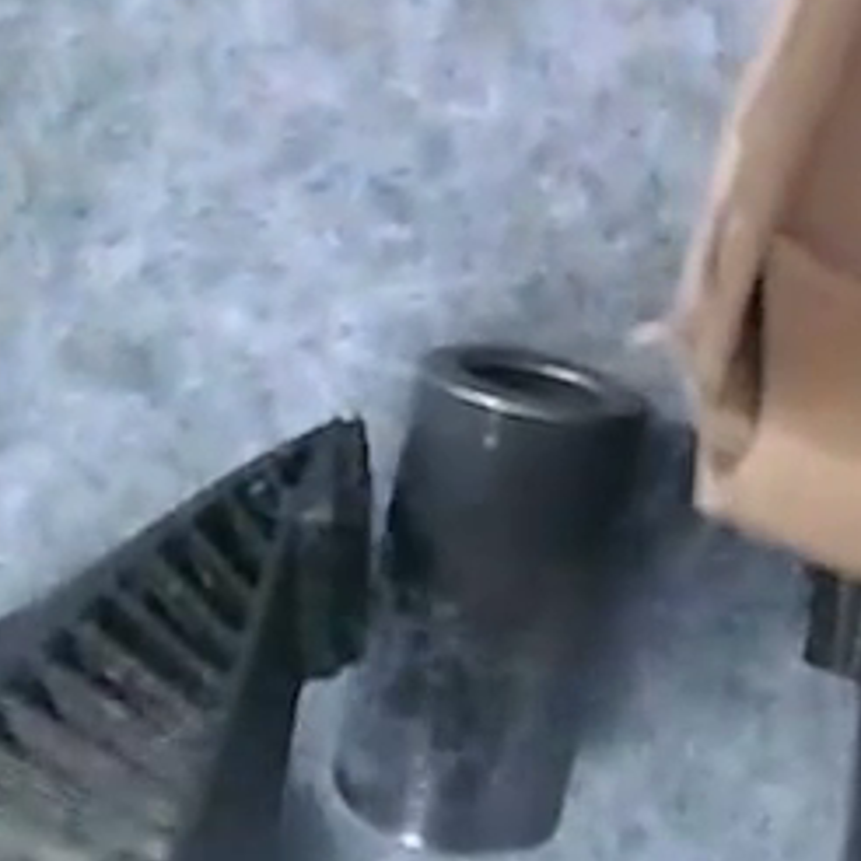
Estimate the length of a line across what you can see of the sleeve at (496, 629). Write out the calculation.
Real span: about 3.8 cm
Edges: (447, 851), (556, 359)
Span in pixels = sqrt((556 - 447)^2 + (851 - 359)^2) = 504 px
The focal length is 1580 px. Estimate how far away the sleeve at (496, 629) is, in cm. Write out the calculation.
Distance = focal length * real span / span in pixels = 1580 * 3.8 / 504 = 11.9 cm
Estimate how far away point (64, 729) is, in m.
0.094
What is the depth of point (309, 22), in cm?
13.0
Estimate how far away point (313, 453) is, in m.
0.120
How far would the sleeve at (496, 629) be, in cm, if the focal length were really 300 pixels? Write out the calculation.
Distance = focal length * real span / span in pixels = 300 * 3.8 / 504 = 2.3 cm
